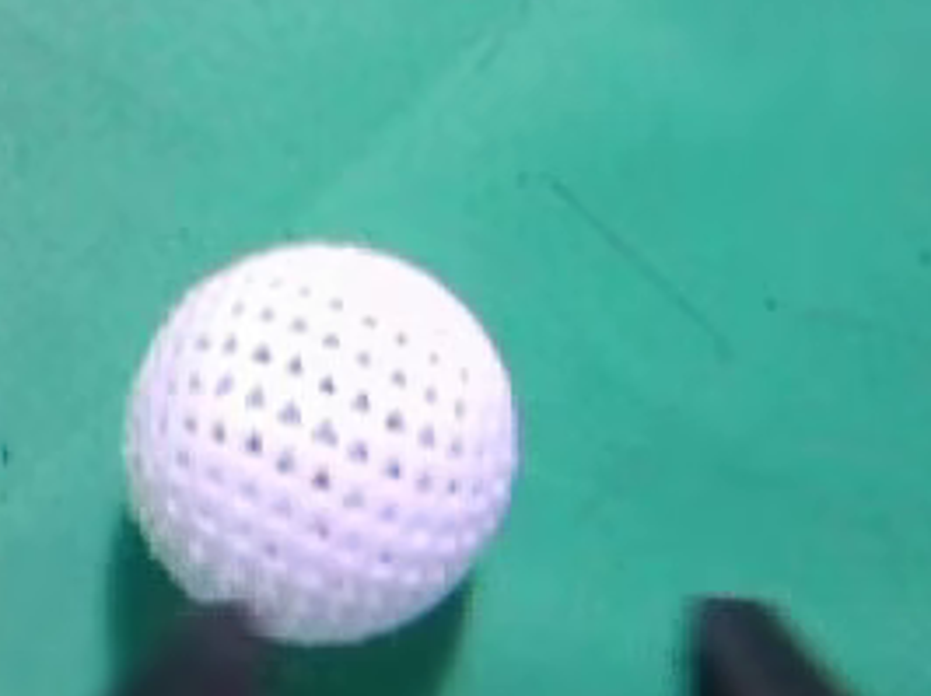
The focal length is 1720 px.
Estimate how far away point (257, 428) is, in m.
0.154
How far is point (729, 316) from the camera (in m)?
0.201
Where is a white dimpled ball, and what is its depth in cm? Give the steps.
Pixel: (320, 407)
Endpoints: (322, 246), (322, 641)
Span in pixels = 641 - 246 = 395 px
True span ≈ 3.7 cm
Depth = focal length * true span / span in pixels = 1720 * 3.7 / 395 = 16.1 cm
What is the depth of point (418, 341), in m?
0.159
